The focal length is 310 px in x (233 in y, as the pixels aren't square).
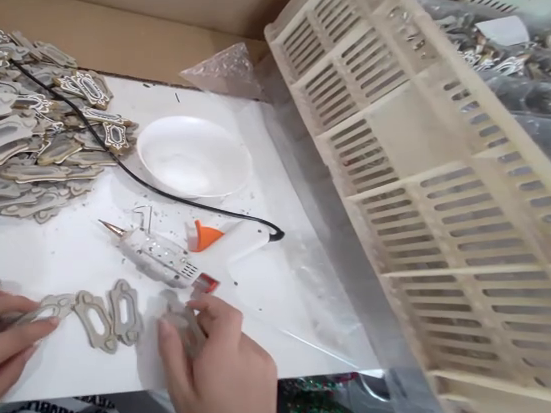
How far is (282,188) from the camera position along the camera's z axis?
1.317 feet

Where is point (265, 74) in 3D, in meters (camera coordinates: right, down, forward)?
(-0.014, -0.241, 0.459)

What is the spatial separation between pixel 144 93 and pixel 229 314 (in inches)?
12.83

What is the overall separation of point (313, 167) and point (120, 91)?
268mm

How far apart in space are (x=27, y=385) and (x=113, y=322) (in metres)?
0.076

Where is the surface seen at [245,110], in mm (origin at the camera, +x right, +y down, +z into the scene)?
(-37, -168, 429)

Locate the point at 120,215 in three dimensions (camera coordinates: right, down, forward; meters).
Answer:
(-0.135, 0.011, 0.264)

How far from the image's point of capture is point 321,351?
325mm

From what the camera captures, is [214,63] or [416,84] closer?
[416,84]

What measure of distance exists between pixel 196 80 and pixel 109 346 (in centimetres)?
39.5

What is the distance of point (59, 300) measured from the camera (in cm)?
19.9

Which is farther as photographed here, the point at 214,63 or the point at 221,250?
the point at 214,63

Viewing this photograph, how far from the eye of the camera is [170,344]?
0.210 m

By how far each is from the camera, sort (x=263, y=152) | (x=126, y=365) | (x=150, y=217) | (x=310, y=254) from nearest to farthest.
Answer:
(x=126, y=365), (x=150, y=217), (x=310, y=254), (x=263, y=152)

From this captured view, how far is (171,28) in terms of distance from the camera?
425 millimetres

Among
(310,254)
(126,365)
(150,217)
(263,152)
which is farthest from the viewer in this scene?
(263,152)

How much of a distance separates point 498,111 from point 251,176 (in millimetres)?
193

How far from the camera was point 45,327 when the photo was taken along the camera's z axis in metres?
0.171

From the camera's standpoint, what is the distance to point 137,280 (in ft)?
0.815

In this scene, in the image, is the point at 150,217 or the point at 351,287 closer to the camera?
the point at 150,217

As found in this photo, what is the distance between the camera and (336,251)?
40.1cm

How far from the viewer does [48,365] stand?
0.598 feet

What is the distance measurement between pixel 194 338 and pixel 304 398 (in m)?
1.058
